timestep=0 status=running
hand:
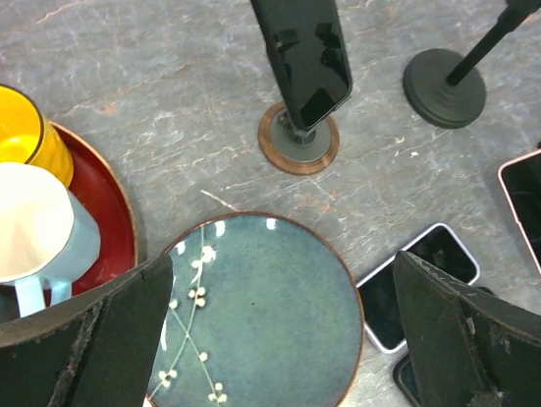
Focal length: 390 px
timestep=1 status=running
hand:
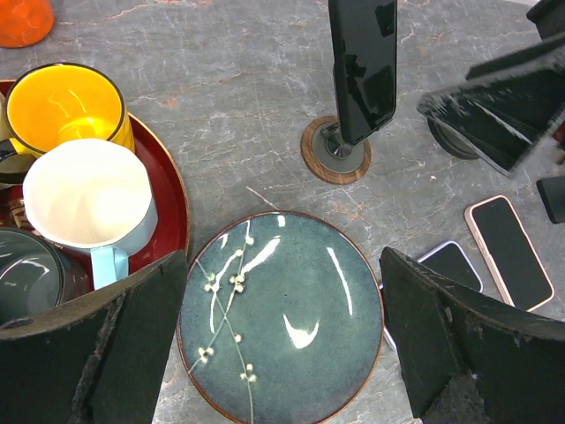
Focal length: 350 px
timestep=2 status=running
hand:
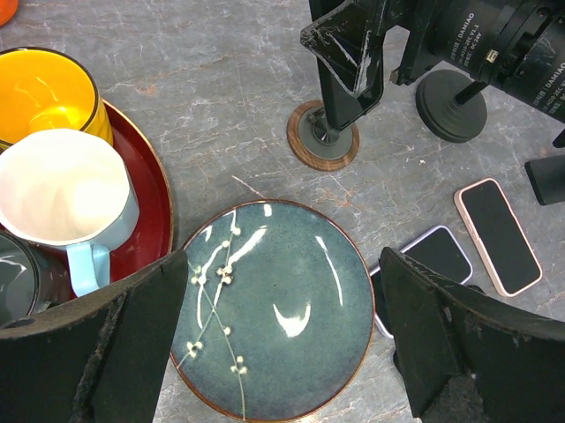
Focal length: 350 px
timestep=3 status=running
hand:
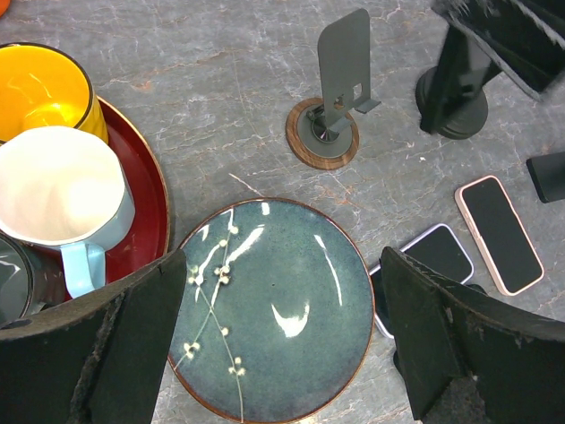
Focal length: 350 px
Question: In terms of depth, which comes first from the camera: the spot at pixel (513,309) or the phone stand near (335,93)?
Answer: When the spot at pixel (513,309) and the phone stand near (335,93) are compared by distance to the camera, the closer is the spot at pixel (513,309).

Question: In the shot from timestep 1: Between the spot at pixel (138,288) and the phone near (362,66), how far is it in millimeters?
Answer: As the crow flies, the phone near (362,66) to the spot at pixel (138,288) is 288 mm.

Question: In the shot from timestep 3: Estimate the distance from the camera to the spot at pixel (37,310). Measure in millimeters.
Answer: The distance between the camera and the spot at pixel (37,310) comes out to 237 mm.

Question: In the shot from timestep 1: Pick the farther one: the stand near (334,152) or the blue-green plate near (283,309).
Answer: Ranking the stand near (334,152) and the blue-green plate near (283,309) by depth, the farther comes out as the stand.

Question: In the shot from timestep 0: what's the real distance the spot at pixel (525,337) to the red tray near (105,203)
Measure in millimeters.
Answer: From the spot at pixel (525,337) to the red tray near (105,203) it is 377 mm.

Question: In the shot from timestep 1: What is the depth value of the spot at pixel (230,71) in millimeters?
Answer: The spot at pixel (230,71) has a depth from the camera of 434 mm.

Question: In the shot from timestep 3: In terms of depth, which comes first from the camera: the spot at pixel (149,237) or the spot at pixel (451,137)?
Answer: In the comparison between the spot at pixel (149,237) and the spot at pixel (451,137), the closer to the camera is the spot at pixel (149,237).

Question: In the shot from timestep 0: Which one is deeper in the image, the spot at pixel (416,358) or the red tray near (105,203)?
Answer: Of the red tray near (105,203) and the spot at pixel (416,358), the one sitting further away is the red tray near (105,203).

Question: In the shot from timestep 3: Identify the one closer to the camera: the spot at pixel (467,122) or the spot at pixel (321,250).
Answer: Of the spot at pixel (321,250) and the spot at pixel (467,122), the one nearer the lens is the spot at pixel (321,250).

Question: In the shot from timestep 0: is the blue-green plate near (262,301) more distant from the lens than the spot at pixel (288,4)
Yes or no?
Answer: yes

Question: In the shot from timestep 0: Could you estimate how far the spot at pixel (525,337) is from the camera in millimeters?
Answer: The estimated depth of the spot at pixel (525,337) from the camera is 67 mm.

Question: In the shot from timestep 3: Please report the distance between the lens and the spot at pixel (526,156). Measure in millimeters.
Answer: Judging by eye, the spot at pixel (526,156) is 514 mm from the camera.

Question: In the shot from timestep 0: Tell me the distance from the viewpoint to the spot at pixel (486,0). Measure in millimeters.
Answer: The distance between the camera and the spot at pixel (486,0) comes out to 560 mm.

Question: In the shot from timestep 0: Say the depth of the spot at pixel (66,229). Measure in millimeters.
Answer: From the lens, the spot at pixel (66,229) is about 265 mm away.

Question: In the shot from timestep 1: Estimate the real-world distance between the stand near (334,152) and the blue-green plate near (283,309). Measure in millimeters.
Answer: distance from the stand near (334,152) to the blue-green plate near (283,309) is roughly 196 mm

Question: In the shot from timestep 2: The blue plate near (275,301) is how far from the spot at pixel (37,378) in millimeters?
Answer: Between the spot at pixel (37,378) and the blue plate near (275,301), the distance is 305 mm.

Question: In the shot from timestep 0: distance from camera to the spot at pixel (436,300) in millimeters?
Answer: From where the picture was taken, the spot at pixel (436,300) is about 105 mm away.

